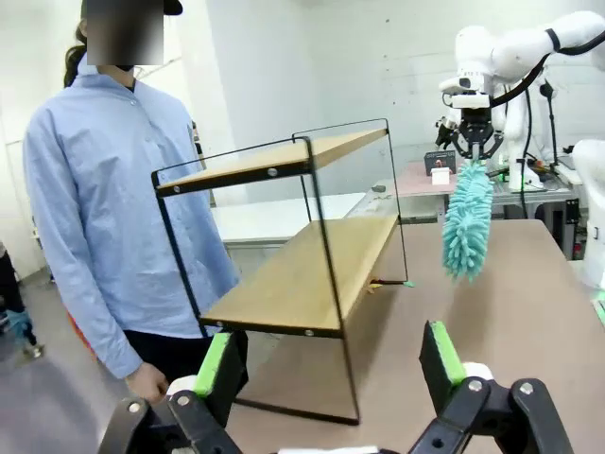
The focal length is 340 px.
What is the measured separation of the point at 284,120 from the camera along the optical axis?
2.57 metres

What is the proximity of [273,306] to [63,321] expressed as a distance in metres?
3.44

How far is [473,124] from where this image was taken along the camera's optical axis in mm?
623

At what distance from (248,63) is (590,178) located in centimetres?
213.3

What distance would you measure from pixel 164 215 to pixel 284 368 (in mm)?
321

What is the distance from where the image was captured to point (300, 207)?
1669 mm

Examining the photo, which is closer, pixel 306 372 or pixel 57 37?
pixel 306 372

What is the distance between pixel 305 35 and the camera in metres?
3.03

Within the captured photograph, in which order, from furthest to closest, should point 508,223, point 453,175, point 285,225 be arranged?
point 453,175 → point 285,225 → point 508,223

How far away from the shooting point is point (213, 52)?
1.78 meters

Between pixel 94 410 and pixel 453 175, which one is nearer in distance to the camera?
pixel 94 410

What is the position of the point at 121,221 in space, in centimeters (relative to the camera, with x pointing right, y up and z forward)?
(-36.6, 4.4, 59.3)

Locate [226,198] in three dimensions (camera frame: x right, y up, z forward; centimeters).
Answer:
(-53.6, 29.6, 213.1)

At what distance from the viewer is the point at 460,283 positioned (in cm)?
68.0

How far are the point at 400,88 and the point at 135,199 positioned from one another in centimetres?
312.7

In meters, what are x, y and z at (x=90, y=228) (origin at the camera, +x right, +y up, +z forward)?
(-0.431, 0.031, 0.574)

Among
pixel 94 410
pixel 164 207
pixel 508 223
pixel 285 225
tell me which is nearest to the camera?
pixel 164 207

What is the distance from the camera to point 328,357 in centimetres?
55.6

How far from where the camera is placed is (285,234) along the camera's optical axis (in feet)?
4.30

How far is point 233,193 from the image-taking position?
82.74 inches

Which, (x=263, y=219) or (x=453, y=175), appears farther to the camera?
(x=453, y=175)

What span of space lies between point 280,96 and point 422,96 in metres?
1.47

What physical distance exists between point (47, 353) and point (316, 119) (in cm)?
330.7
